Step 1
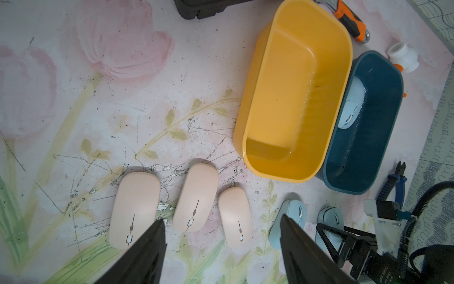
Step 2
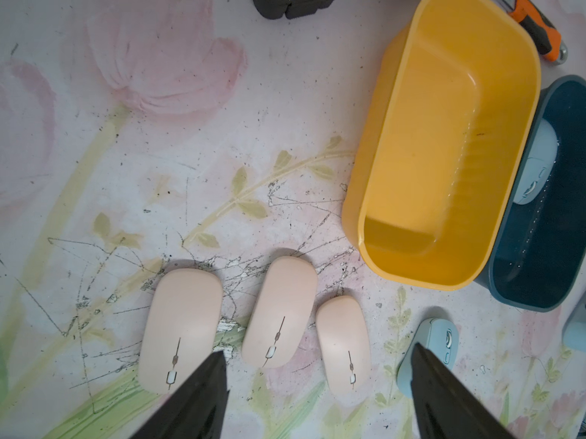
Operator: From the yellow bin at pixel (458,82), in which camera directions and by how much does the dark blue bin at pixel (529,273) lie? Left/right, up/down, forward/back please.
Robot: right 14 centimeters / down 22 centimeters / forward 7 centimeters
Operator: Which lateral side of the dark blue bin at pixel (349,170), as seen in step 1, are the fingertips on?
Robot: left
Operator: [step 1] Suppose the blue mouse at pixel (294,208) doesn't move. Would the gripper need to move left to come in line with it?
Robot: no
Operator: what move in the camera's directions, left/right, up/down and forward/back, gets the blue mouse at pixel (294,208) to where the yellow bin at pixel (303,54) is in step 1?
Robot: right 1 centimeter / up 28 centimeters / back 3 centimeters
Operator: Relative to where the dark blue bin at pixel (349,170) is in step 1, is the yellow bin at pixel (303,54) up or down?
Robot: up
